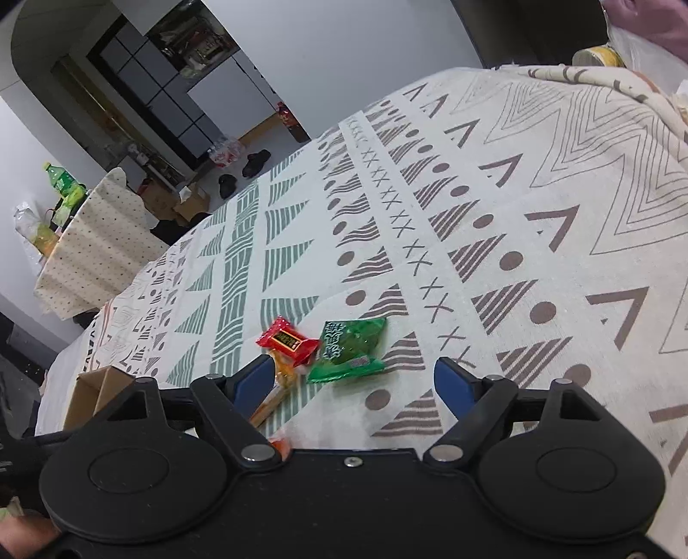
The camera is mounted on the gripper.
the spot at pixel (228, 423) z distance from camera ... 66 millimeters
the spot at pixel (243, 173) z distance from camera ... 1887 millimeters
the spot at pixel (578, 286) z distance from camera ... 167 millimeters
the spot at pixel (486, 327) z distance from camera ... 192 millimeters
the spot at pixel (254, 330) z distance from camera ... 317 millimeters
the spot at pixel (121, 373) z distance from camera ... 264 millimeters
